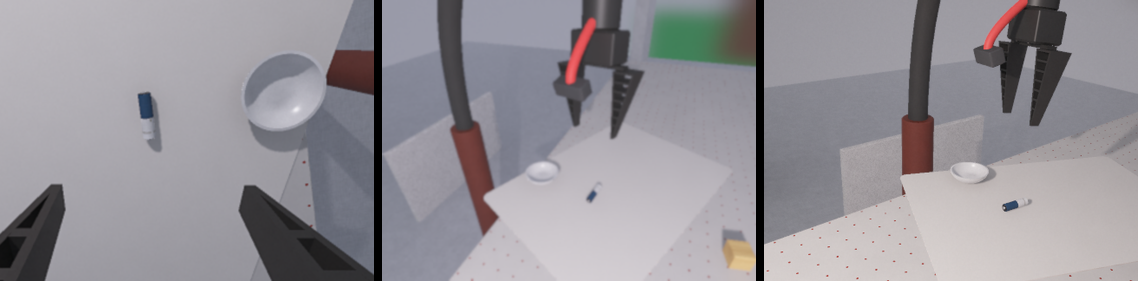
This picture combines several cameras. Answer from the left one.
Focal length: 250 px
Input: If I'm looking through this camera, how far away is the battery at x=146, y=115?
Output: From where the picture was taken, the battery at x=146, y=115 is about 25.8 cm away.
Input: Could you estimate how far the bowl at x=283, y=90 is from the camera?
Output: From the viewpoint of this photo, the bowl at x=283, y=90 is 28.4 cm away.
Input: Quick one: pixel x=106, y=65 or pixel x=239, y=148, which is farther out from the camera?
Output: Seen from the camera, of pixel x=239, y=148 and pixel x=106, y=65 the further one is pixel x=239, y=148.
